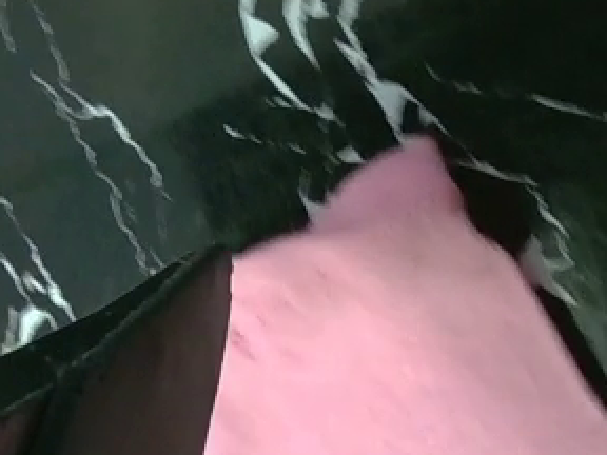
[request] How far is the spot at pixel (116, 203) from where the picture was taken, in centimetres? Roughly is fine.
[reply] 21
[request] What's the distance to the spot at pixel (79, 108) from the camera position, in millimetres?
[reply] 203
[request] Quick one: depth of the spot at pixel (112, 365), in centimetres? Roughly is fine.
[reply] 10
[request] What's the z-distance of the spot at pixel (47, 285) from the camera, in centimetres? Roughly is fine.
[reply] 23
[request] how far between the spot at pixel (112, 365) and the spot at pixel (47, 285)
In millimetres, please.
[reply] 138
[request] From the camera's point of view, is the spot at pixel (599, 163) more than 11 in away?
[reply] no
